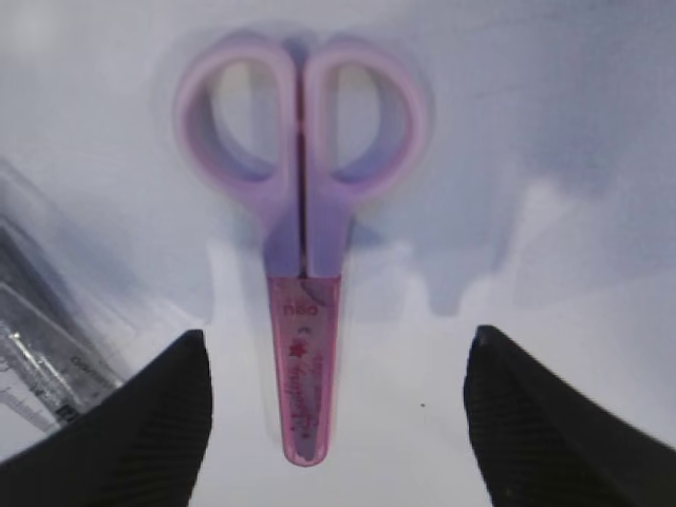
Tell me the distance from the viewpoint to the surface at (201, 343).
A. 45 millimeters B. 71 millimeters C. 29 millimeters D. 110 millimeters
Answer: D
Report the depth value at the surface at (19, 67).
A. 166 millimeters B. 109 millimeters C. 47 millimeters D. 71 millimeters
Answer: B
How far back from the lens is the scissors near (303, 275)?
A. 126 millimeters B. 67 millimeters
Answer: A
